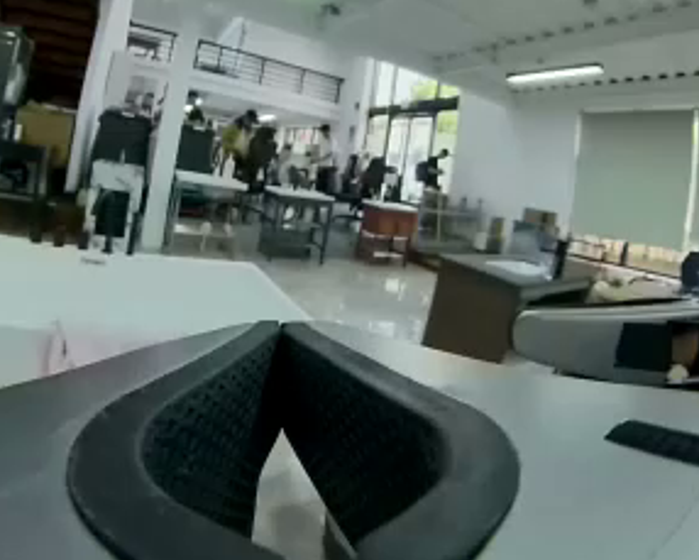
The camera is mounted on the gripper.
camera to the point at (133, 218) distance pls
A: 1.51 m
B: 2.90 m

B

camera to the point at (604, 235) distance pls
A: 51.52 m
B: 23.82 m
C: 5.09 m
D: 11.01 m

C

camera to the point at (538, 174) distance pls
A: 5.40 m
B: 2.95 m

A

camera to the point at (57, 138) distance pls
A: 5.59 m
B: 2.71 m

B

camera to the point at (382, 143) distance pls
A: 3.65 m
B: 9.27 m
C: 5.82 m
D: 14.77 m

C

